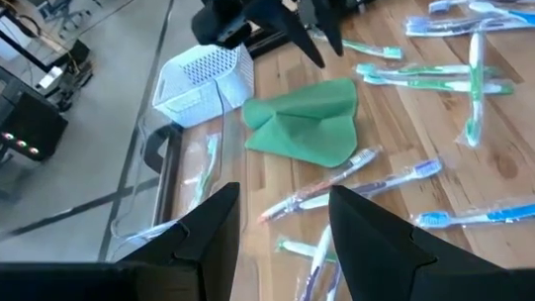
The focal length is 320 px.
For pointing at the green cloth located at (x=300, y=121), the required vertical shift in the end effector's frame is down.
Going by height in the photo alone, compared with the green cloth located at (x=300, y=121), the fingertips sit lower.
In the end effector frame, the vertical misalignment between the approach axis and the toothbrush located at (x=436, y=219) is 127 mm down.
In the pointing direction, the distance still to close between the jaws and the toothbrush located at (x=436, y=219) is 191 mm.
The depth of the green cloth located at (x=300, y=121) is 493 mm.
